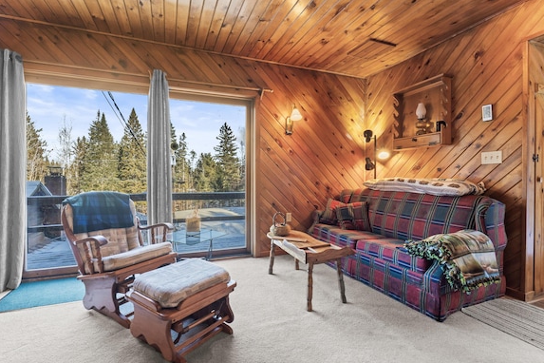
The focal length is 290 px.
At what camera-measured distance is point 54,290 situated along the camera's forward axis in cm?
280

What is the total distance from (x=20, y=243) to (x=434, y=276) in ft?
12.6

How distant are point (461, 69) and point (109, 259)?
3.92 m

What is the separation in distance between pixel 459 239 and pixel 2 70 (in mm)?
4467

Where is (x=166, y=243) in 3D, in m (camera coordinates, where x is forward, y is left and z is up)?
(2.53, 0.94, -0.56)

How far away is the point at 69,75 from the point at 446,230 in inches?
166

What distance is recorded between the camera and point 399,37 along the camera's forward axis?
3.31m

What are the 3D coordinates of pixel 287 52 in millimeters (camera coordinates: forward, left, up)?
(3699, -193, 1652)

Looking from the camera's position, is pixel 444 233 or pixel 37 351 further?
pixel 444 233

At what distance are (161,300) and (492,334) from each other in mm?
2257

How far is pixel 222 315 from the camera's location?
2.07 m

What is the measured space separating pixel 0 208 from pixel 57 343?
5.51 feet

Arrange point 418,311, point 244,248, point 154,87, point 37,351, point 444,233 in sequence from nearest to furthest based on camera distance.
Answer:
1. point 37,351
2. point 418,311
3. point 444,233
4. point 154,87
5. point 244,248

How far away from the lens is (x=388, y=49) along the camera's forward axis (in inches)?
143

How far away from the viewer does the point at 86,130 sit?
3.30 meters

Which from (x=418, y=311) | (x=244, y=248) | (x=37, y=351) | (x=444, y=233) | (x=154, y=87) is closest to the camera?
(x=37, y=351)

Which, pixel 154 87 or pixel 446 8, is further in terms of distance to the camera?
pixel 154 87

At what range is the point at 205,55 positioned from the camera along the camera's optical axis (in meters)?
3.65

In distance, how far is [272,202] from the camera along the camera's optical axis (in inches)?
157

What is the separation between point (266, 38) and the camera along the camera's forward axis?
3330 millimetres

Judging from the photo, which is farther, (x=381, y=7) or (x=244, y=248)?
(x=244, y=248)

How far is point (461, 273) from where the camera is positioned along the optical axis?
2173 mm

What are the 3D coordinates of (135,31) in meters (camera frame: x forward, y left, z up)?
(3.17, 1.51, 1.65)
